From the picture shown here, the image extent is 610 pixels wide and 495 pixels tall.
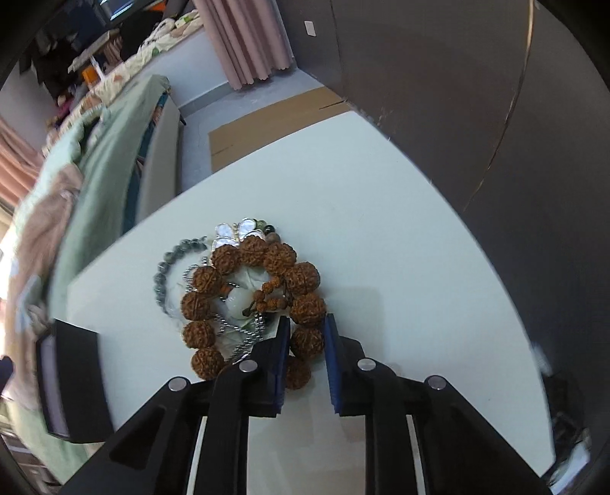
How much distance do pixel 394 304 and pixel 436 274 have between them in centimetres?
3.2

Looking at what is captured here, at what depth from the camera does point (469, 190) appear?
0.486 meters

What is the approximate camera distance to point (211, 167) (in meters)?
0.917

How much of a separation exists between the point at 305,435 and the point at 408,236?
136 mm

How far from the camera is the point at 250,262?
133 mm

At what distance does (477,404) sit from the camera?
87 mm

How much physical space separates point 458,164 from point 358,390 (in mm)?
638

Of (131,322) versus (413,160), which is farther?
(413,160)

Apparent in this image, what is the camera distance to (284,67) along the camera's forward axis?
1.113 m

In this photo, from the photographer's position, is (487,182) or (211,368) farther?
(487,182)

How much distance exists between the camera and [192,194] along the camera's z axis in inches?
7.89

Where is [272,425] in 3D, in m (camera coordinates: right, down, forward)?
(-0.019, 0.097, 0.112)

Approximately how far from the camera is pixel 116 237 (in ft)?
1.226

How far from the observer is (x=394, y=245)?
0.137 meters

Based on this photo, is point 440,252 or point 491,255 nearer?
point 440,252

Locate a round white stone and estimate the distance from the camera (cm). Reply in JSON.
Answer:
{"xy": [236, 305], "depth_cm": 12.7}

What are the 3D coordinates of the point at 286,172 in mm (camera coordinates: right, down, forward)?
(-15, -72, 181)

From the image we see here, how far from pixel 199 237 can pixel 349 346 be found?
5.69 inches
